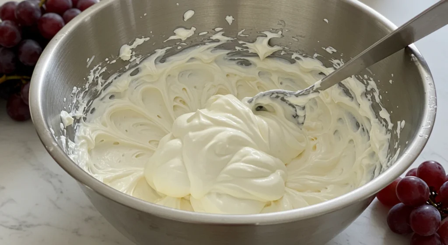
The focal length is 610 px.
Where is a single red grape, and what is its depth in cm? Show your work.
Location: (425, 220)
Opposite edges: (410, 225), (440, 214)
Apparent span = √((440 - 410)² + (225 - 214)²) = 32 px
Real span ≈ 2.2 cm
Distance from the camera = focal length × real span / apparent span = 610 × 2.2 / 32 = 41.9 cm
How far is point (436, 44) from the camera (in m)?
0.632
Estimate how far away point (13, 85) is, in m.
0.533
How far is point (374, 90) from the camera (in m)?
0.499
